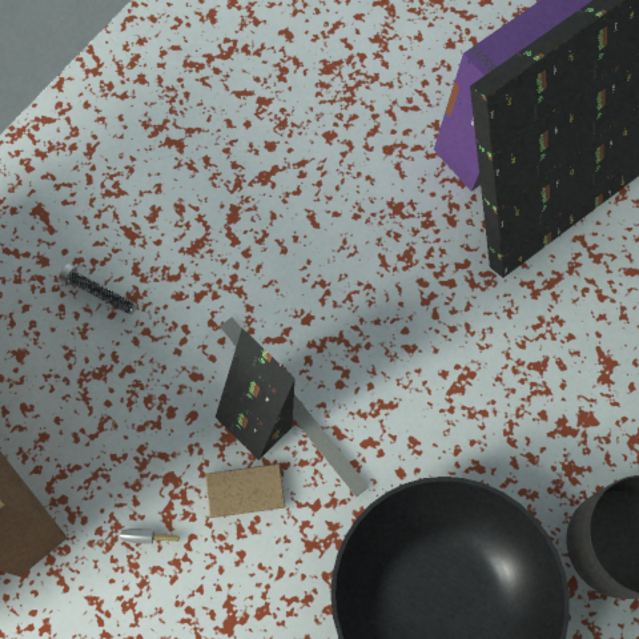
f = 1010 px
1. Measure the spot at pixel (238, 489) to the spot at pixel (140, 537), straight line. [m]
0.074
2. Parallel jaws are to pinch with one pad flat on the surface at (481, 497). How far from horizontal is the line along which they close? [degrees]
25
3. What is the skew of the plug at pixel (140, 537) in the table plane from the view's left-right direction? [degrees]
3
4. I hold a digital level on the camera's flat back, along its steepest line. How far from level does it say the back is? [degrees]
18
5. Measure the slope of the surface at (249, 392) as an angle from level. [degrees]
76
